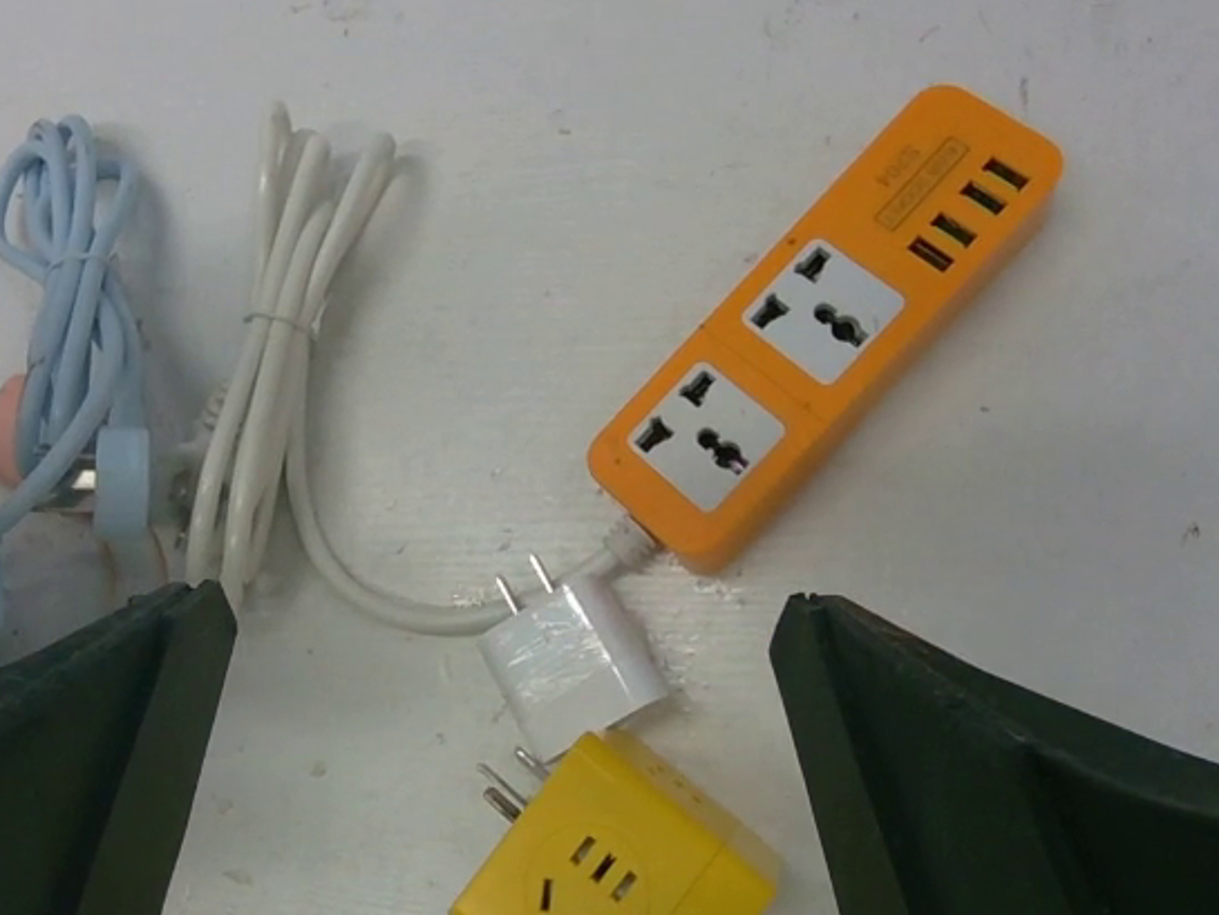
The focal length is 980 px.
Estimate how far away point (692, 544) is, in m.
0.274
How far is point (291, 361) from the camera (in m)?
0.331
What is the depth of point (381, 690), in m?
0.322
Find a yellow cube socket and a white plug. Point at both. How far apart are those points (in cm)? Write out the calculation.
Yellow cube socket: at (613, 900), depth ≈ 23.1 cm
White plug: at (569, 652), depth ≈ 28.0 cm
Gap across the image ≈ 5.2 cm
Depth gap = 28.0 − 23.1 = 4.9 cm
Distance = √(gap across the image² + depth gap²) = √(5.2² + 4.9²) = 7.1 cm
